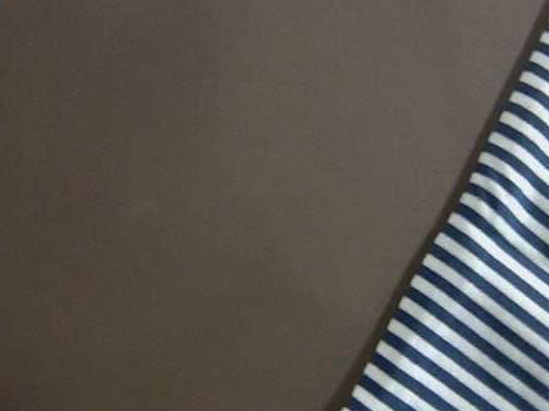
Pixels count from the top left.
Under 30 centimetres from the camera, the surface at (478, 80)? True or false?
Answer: true
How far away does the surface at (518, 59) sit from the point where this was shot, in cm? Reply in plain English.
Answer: The scene depth at the surface at (518, 59) is 16.2 centimetres.
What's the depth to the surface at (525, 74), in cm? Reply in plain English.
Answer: Looking through the camera, the surface at (525, 74) is about 16.2 centimetres away.
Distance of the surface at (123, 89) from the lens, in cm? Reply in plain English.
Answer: Along the camera's viewing axis, the surface at (123, 89) is 16.2 centimetres out.
